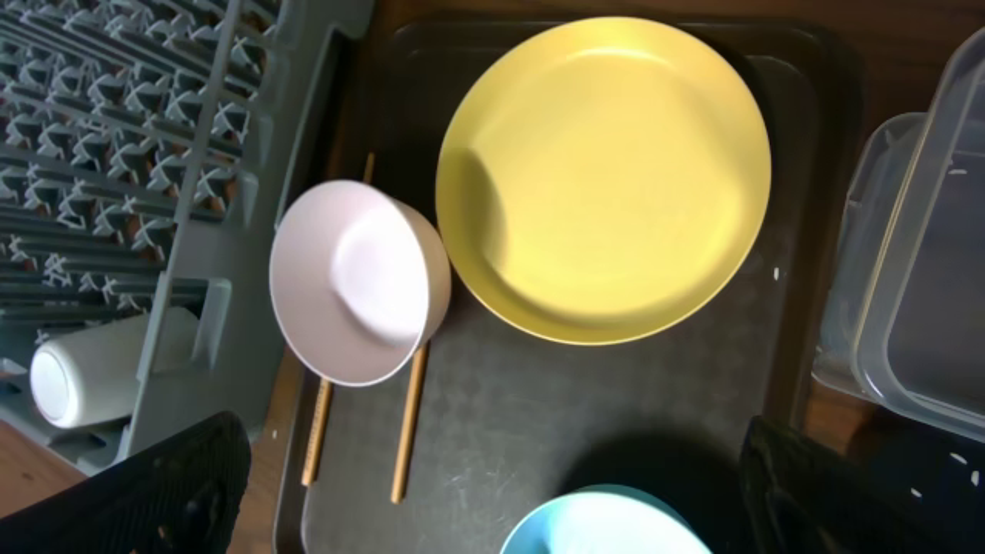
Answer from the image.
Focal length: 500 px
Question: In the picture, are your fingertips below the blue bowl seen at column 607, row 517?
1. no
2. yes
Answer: 1.

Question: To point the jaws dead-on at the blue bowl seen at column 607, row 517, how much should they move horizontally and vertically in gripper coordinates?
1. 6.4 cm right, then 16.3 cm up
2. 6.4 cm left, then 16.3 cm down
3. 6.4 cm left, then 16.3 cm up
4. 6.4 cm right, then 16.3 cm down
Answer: 4.

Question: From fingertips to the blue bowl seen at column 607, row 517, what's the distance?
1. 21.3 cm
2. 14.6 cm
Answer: 1.

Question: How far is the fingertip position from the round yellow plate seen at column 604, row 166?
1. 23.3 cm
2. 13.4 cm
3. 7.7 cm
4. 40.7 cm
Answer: 1.

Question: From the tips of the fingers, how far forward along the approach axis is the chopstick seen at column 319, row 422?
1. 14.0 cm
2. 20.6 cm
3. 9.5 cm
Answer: 2.

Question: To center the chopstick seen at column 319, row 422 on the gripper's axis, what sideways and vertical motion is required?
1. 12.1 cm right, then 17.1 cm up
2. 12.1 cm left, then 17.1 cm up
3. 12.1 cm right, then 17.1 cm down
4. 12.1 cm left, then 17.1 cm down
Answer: 4.

